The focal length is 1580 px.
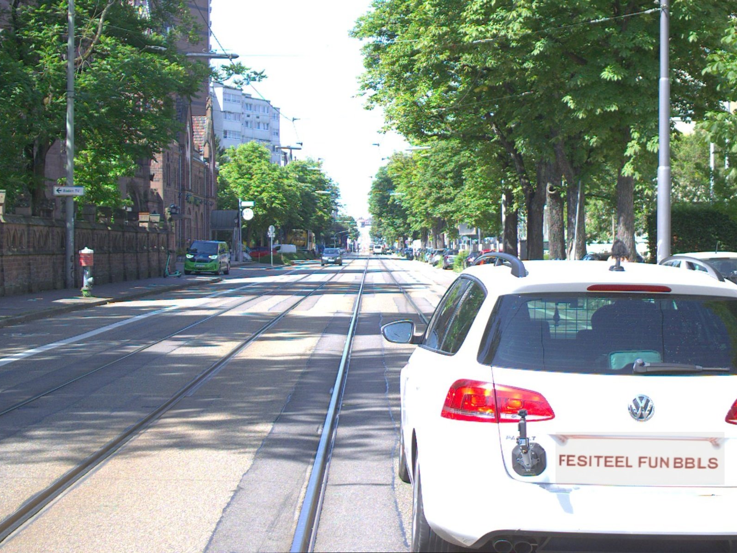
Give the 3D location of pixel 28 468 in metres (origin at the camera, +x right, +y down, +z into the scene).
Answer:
(-2.37, 1.33, 10.98)

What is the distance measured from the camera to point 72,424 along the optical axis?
13701 millimetres

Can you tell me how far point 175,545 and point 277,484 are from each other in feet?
6.96

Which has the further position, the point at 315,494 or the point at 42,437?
the point at 42,437

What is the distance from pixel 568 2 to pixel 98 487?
26.2 metres

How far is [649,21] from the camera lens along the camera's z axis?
34402 mm

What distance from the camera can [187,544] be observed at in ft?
26.6

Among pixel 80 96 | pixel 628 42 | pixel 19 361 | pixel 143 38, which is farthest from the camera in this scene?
pixel 143 38

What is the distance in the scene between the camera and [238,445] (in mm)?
12231

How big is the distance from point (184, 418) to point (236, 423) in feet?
2.58

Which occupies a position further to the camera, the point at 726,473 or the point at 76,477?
the point at 76,477

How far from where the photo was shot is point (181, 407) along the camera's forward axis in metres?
15.4

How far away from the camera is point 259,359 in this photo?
2069cm

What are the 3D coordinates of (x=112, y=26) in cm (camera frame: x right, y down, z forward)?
(-935, -905, 5763)

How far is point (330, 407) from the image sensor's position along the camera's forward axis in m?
15.1

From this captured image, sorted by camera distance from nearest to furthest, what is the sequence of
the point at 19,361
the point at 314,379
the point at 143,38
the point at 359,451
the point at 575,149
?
the point at 359,451 < the point at 314,379 < the point at 19,361 < the point at 575,149 < the point at 143,38

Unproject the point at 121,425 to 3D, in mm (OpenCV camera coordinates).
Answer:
(-2089, 1249, 13373)

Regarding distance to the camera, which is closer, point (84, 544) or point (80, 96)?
point (84, 544)

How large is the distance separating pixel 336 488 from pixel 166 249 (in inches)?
2463

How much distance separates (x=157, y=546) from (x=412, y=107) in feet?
176

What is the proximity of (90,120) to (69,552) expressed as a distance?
4460 centimetres

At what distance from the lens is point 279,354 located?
848 inches

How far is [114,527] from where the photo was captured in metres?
8.59
